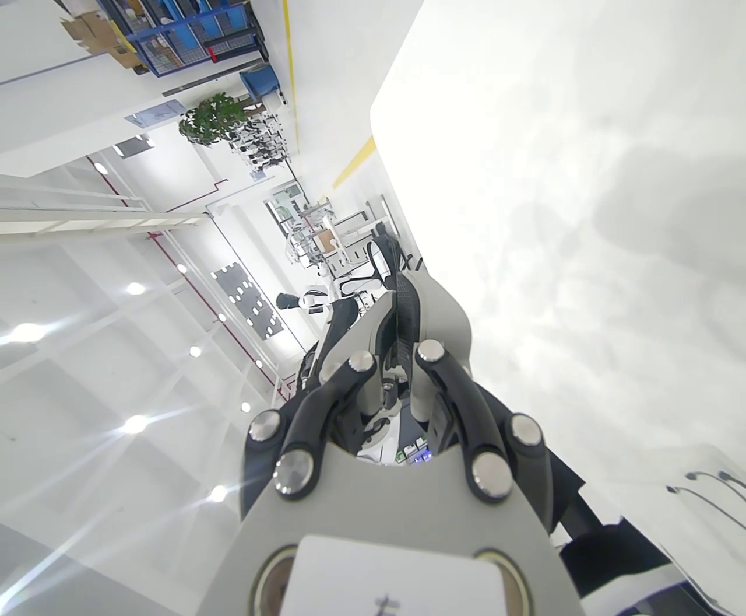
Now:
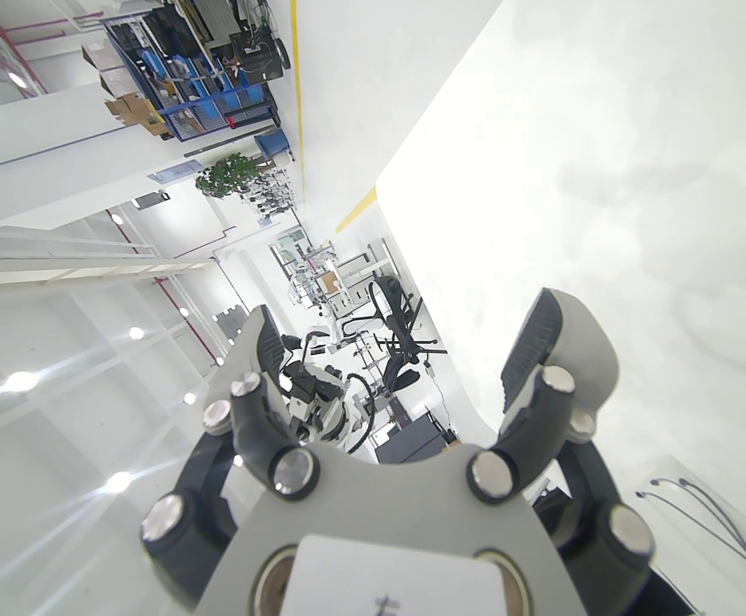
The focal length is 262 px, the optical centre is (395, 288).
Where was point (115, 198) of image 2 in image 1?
[94, 142]
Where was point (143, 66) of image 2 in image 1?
out of view
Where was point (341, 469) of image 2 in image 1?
on the gripper
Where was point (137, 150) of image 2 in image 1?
[112, 87]
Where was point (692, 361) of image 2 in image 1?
out of view
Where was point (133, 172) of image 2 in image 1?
[109, 113]
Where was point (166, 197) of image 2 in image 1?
[151, 144]
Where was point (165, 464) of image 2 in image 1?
[180, 411]
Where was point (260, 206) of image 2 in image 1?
[251, 157]
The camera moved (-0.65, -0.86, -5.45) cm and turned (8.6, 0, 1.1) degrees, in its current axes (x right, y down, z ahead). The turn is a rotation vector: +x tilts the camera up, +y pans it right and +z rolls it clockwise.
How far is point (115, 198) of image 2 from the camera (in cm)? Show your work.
Match in image 1: (94, 142)
Lens distortion: small
With the camera's turn undone = (94, 142) rotated by (-8.6, 0, -1.1) degrees = (112, 195)
Shift in x = 112 - 115 = -3 px, too small to triangulate
Estimated depth ~ 399.7 cm
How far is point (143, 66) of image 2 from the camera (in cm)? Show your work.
Match in image 1: out of view, so can't triangulate
Estimated depth ~ 348.7 cm
